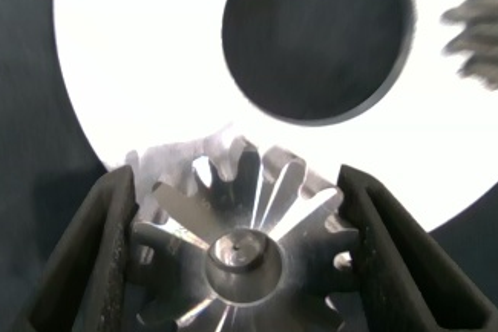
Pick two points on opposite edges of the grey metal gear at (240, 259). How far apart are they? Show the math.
Physical size ≈ 4.3 cm
Edges: (140, 253), (348, 266)
Apparent size = √((348 - 140)² + (266 - 253)²) = 208 px
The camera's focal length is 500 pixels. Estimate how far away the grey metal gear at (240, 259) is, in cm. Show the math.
Distance from the camera = focal length × physical size / apparent size = 500 × 4.3 / 208 = 10.3 cm
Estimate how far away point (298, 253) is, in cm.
10.3
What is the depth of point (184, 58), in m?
0.134
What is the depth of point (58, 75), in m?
0.140
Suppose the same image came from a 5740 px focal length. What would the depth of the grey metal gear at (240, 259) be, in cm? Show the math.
Distance from the camera = focal length × physical size / apparent size = 5740 × 4.3 / 208 = 118.7 cm
